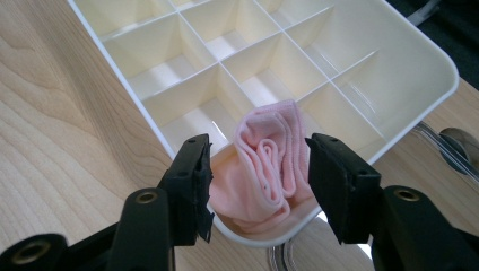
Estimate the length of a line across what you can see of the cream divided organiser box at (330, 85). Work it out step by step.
Real size ≈ 20.9 cm
Opposite edges: (123, 85), (456, 85)
Apparent size = 456 - 123 = 333 px
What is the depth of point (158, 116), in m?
0.188
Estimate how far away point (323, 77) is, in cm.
18.9
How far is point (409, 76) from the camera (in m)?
0.194
